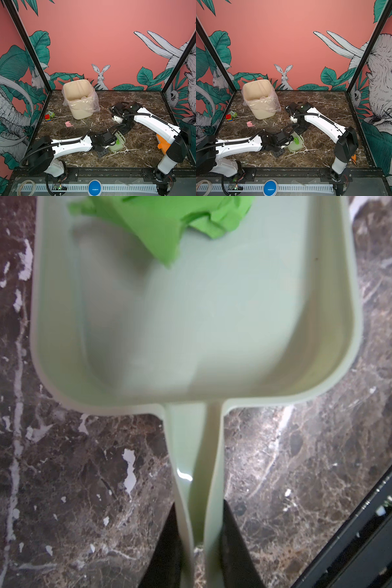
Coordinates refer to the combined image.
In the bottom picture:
> How big is the gap between the gripper tips and the dustpan near 198,332? Tell me briefly.
About 3.0 inches.
